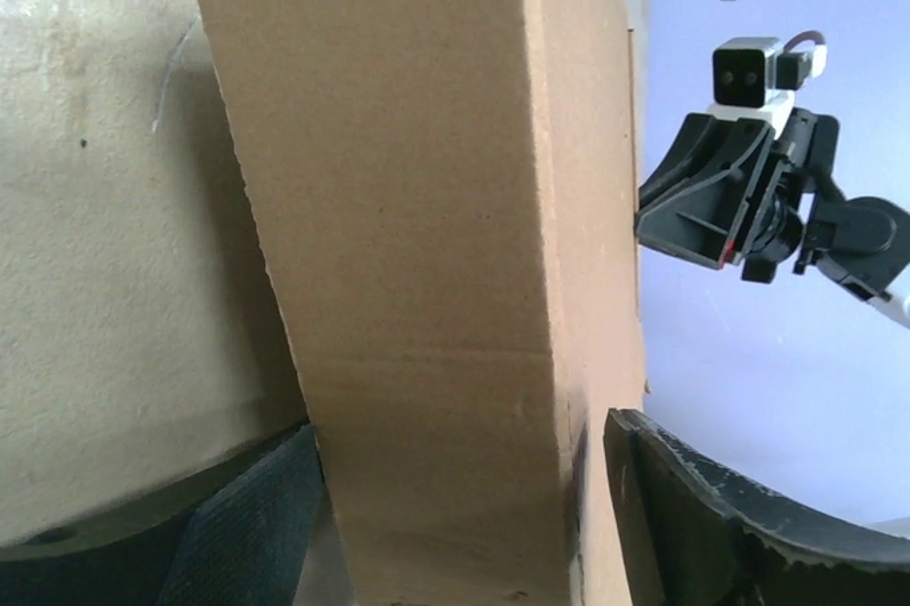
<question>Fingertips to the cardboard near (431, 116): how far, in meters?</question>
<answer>The gap between the jaw tips and the cardboard near (431, 116) is about 0.080m.</answer>
